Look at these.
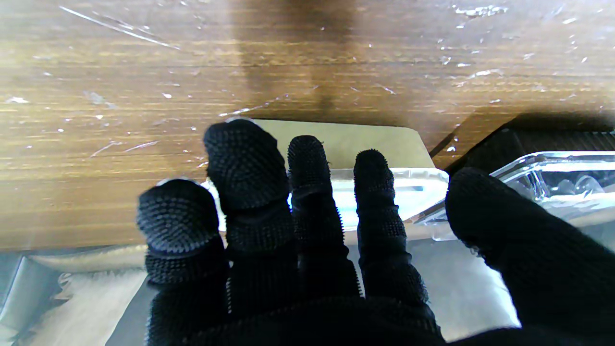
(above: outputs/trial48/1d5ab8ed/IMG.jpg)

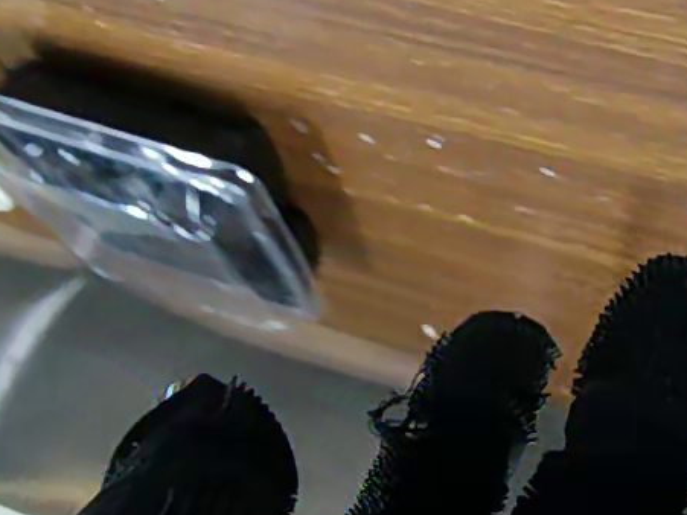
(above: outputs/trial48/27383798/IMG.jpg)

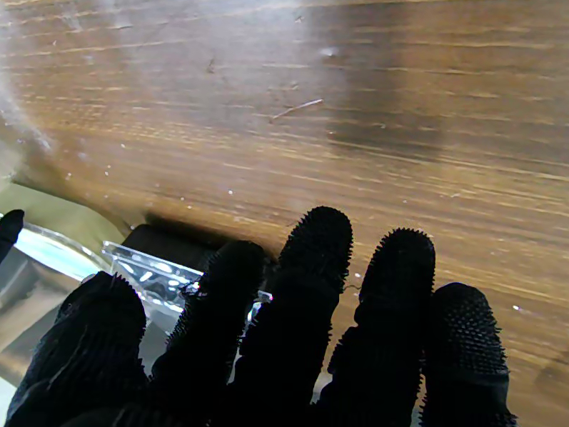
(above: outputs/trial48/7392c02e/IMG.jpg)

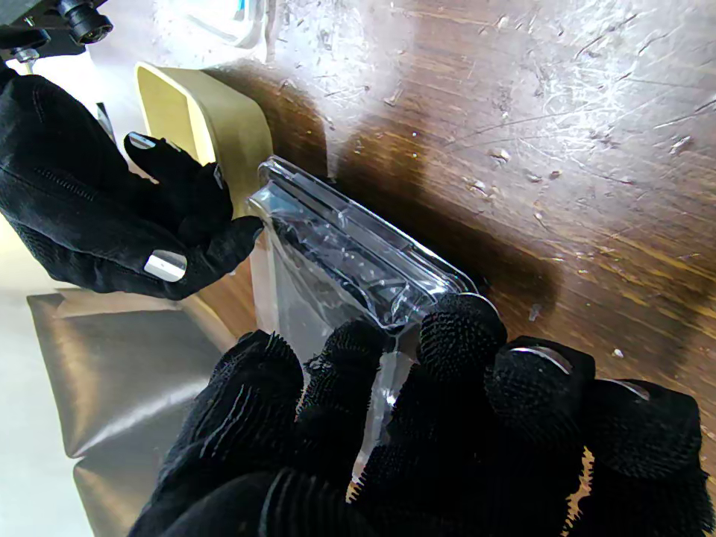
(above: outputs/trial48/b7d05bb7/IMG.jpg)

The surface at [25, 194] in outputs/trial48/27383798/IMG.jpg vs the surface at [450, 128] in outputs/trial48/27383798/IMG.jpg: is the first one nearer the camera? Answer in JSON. {"estimate": false}
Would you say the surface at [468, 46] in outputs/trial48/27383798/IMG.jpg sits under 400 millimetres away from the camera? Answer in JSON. {"estimate": true}
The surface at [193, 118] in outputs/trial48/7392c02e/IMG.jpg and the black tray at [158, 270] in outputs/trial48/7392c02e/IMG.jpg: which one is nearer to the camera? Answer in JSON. {"estimate": "surface at [193, 118] in outputs/trial48/7392c02e/IMG.jpg"}
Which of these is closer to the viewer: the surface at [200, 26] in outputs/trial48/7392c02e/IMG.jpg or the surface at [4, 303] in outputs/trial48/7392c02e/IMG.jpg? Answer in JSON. {"estimate": "surface at [200, 26] in outputs/trial48/7392c02e/IMG.jpg"}
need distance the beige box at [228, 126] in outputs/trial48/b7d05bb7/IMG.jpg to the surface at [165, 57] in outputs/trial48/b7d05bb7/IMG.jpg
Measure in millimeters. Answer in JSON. {"estimate_mm": 199}
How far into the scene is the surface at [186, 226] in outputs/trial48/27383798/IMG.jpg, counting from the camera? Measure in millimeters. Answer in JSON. {"estimate_mm": 390}
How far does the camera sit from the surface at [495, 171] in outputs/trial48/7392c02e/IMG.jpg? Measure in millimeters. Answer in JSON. {"estimate_mm": 140}
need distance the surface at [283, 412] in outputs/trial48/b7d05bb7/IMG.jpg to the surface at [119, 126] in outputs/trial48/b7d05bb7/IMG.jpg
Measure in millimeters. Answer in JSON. {"estimate_mm": 758}
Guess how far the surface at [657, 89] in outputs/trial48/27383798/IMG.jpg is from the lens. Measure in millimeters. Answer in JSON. {"estimate_mm": 239}
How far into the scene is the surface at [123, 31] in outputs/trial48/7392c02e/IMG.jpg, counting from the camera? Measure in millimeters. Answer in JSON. {"estimate_mm": 147}
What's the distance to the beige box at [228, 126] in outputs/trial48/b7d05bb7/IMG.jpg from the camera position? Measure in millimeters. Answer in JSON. {"estimate_mm": 272}
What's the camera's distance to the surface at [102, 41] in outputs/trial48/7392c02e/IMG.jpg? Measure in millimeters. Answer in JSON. {"estimate_mm": 156}
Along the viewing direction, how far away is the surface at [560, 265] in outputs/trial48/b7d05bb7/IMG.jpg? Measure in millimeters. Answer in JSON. {"estimate_mm": 139}
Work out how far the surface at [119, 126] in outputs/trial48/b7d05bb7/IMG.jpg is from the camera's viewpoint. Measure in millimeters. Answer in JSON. {"estimate_mm": 702}
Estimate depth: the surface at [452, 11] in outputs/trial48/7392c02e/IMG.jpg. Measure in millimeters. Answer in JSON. {"estimate_mm": 103}
